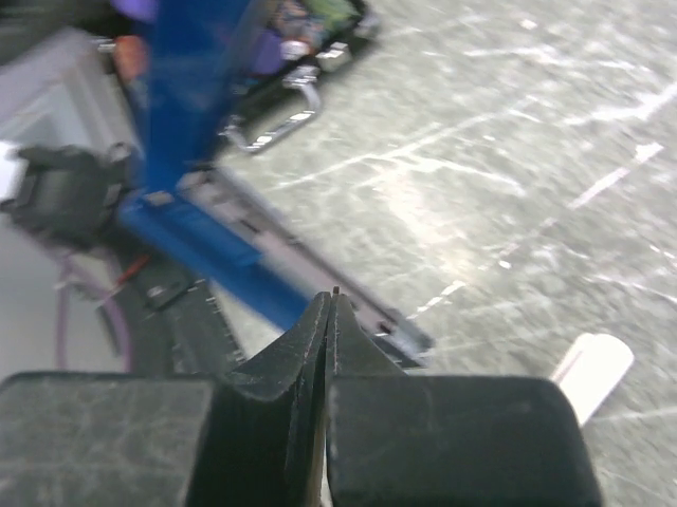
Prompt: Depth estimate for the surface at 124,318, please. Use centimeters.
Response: roughly 45.5 centimeters

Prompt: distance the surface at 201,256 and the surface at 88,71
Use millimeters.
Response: roughly 561 millimeters

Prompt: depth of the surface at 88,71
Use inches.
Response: roughly 22.4 inches

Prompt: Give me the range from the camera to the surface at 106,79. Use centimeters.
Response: roughly 55.7 centimeters

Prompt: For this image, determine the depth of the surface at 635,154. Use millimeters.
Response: roughly 369 millimeters

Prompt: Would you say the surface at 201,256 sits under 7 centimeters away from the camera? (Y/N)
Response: N

